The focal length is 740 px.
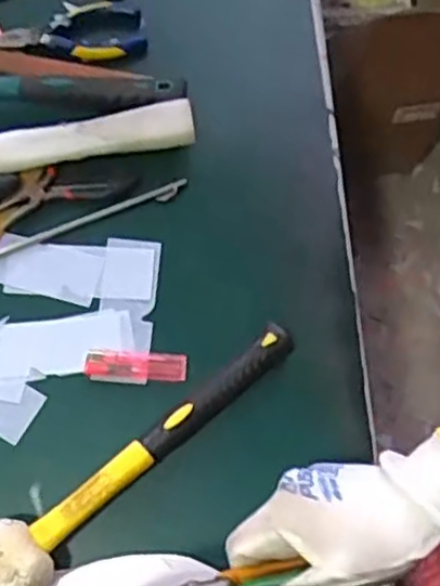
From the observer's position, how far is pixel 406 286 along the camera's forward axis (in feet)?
4.787

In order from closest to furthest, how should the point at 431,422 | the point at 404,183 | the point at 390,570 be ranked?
1. the point at 390,570
2. the point at 431,422
3. the point at 404,183

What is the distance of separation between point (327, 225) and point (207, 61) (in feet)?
0.630

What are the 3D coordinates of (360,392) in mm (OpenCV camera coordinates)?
(106, 76, 566)

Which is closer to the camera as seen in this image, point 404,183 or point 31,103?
point 31,103

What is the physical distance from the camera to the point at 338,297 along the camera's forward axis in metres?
0.601

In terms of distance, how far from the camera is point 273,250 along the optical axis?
0.620 m

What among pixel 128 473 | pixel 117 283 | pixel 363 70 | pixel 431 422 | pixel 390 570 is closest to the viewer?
pixel 390 570

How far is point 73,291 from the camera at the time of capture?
0.597 meters

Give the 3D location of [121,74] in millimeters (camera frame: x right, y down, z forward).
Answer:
(-86, -190, 656)

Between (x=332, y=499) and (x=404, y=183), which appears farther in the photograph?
(x=404, y=183)

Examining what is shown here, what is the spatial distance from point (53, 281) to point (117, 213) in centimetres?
7.8

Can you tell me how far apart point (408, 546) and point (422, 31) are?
0.944m

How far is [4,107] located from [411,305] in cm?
100.5

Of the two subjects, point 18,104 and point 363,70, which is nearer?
point 18,104

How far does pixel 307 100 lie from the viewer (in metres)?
0.701

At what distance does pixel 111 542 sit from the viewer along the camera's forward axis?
51.8 centimetres

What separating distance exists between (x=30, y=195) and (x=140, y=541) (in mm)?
294

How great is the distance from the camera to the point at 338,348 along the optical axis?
57.9 centimetres

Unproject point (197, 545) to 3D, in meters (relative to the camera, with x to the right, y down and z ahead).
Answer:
(-0.016, 0.182, 0.524)

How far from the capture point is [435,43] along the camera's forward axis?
3.872ft

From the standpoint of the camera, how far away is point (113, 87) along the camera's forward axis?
2.087 feet

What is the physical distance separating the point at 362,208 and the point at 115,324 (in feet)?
3.268
